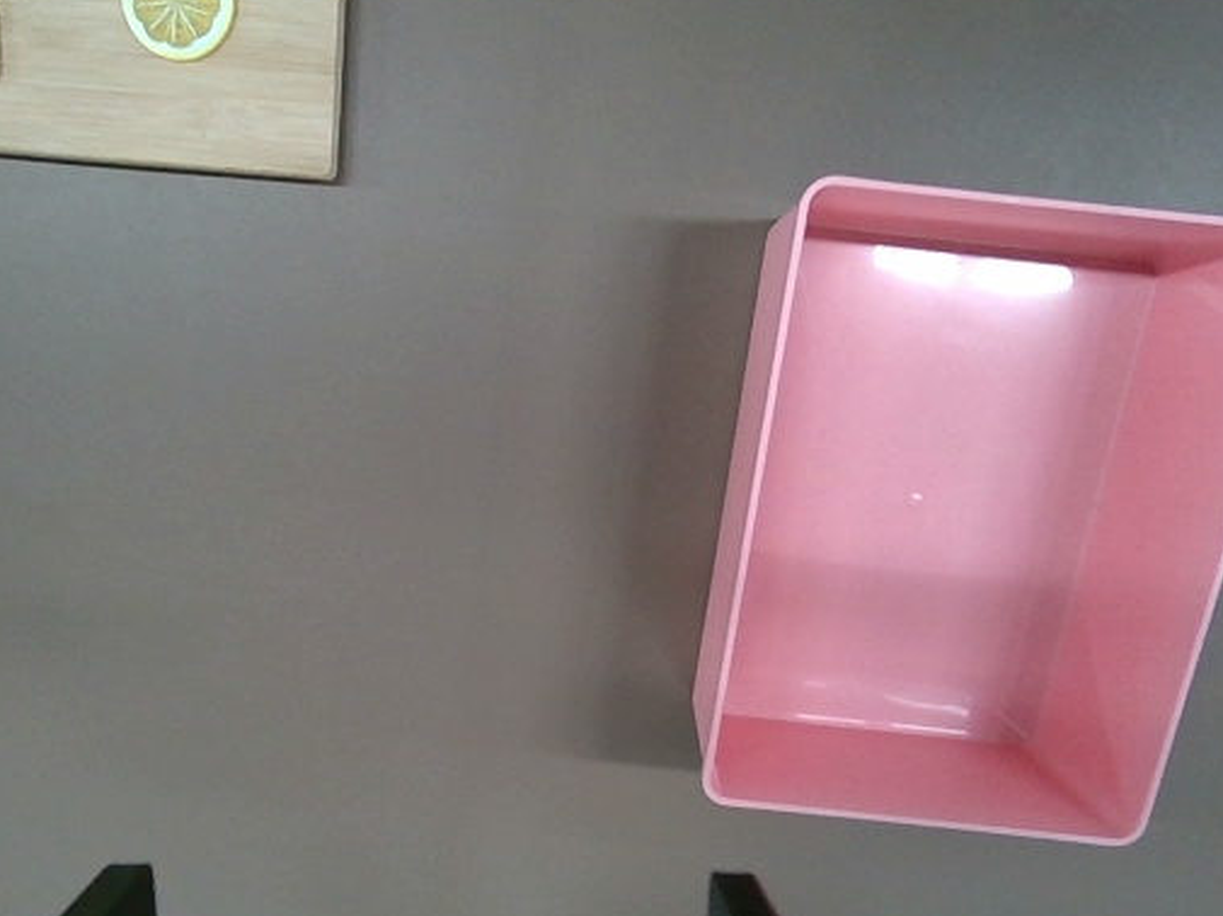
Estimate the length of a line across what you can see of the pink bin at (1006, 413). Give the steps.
True size ~ 32.4 cm
Opposite edges: (954, 823), (1020, 199)
Size in the image = sqrt((1020 - 954)**2 + (823 - 199)**2) = 627 px
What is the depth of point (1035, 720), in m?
0.587
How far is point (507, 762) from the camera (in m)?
0.611
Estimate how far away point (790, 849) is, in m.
0.620
